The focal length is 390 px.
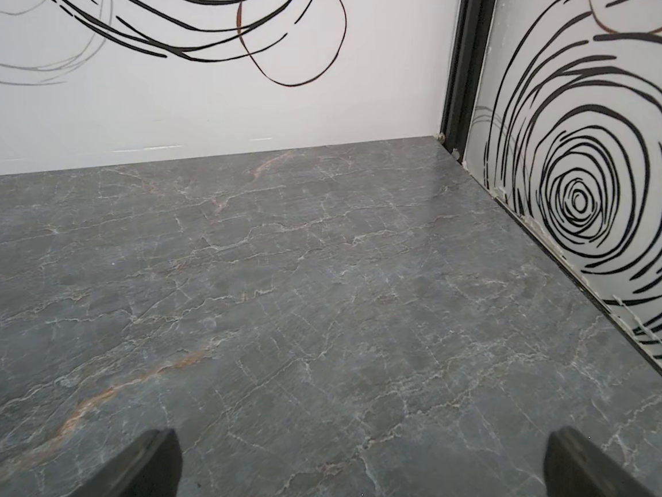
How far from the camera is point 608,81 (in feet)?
0.98

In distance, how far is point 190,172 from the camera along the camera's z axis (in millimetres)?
429

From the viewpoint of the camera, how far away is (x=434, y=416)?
0.22 meters

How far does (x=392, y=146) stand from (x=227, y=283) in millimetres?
274

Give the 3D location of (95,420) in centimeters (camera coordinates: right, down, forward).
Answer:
(-12.7, 8.6, 22.5)

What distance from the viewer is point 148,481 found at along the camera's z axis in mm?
88

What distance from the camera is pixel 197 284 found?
0.30 meters

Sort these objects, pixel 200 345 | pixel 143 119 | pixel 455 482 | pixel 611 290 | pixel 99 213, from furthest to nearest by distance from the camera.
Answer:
1. pixel 143 119
2. pixel 99 213
3. pixel 611 290
4. pixel 200 345
5. pixel 455 482

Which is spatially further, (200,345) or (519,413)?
(200,345)

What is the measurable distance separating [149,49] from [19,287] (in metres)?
0.25

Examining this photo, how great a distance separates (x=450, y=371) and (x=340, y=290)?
3.78 inches

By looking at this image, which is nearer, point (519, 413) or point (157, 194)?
point (519, 413)

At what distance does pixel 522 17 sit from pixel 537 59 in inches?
1.98

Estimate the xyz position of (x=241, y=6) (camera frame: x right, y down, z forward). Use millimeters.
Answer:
(-95, -243, 412)

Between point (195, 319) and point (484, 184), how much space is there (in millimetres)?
393

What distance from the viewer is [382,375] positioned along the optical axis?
239 mm

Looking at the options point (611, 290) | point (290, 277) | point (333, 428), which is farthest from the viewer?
point (611, 290)

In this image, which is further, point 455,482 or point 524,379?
point 524,379

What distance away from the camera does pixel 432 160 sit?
44.5 centimetres

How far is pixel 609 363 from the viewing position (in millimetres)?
237

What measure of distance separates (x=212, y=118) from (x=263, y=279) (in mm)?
247

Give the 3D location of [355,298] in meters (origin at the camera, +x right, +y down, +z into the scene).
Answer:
(0.019, 0.034, 0.287)

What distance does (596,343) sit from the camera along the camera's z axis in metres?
0.25
